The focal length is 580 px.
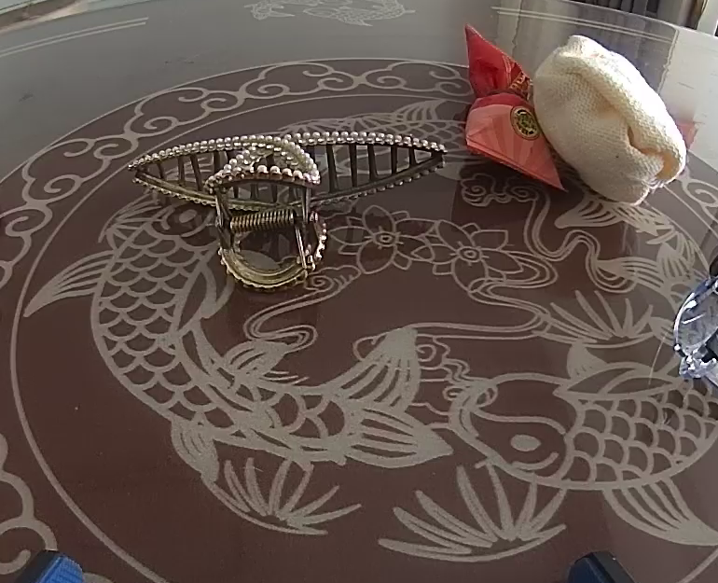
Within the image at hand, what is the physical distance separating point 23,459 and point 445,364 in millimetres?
117

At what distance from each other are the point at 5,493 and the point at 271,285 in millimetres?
97

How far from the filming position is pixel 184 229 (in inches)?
7.64

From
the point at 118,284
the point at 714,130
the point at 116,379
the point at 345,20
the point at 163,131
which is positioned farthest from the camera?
the point at 345,20

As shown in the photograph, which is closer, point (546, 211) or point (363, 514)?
point (363, 514)

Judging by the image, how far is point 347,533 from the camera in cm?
12.0

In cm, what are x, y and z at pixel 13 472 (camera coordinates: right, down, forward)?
(-9.0, 4.4, 12.4)

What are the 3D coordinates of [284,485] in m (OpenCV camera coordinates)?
(-0.017, 0.045, 0.127)

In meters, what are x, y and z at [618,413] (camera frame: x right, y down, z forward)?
(0.073, 0.032, 0.147)

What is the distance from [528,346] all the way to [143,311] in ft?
0.38

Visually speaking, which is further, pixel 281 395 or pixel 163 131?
pixel 163 131

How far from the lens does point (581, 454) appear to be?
13.7cm

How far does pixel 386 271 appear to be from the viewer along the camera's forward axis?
0.18 meters

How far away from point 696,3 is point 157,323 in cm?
277.7

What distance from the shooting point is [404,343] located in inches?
6.33

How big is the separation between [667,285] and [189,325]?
6.47 inches

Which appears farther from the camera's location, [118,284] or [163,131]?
[163,131]

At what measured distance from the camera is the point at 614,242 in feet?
0.67

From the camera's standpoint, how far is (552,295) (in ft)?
0.59

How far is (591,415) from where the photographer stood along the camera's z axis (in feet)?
0.48

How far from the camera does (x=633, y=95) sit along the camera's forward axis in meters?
0.18

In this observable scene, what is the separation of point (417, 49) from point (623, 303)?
220 millimetres

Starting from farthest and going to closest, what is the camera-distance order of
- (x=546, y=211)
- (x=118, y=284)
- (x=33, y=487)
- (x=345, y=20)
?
(x=345, y=20)
(x=546, y=211)
(x=118, y=284)
(x=33, y=487)
